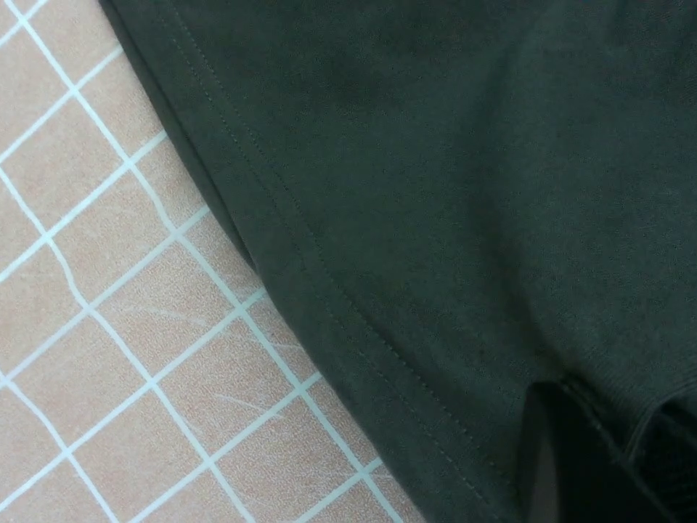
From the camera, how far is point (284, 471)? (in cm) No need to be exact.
Approx. 26 cm.
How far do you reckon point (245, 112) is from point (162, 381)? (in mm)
Approx. 113 mm.
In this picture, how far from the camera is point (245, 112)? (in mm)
Approx. 251 mm.
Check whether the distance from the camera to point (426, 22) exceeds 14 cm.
Yep.
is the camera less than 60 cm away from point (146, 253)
Yep.
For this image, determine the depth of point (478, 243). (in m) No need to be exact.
Approx. 0.21 m.
